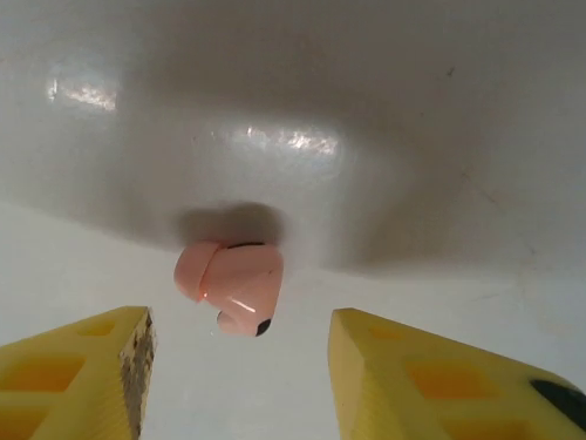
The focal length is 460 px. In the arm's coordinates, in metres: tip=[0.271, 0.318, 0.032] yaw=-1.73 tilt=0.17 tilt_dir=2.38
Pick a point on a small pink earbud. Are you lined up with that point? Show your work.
Small pink earbud: at (238, 278)
Going straight down, the gripper lands at: (240, 329)
Gap right in the image: about -0.001 m
Gap up in the image: about 0.013 m
Image right, in the arm's axes = (cos(yaw), sin(yaw)) = (cos(-1.73), sin(-1.73)) = (-0.159, -0.987)
Image up, in the arm's axes = (-sin(yaw), cos(yaw)) = (0.987, -0.159)
Move = gap right * image right + gap up * image up = -0.001 * (-0.159, -0.987) + 0.013 * (0.987, -0.159) = (0.013, -0.001) m
New position = tip + move = (0.271, 0.318) + (0.013, -0.001) = (0.284, 0.317) m
Distance to move = sqrt(0.013^2 + (-0.001)^2) = 0.013 m
Lined up (within 0.02 m)? 0.013 < 0.02, so yes
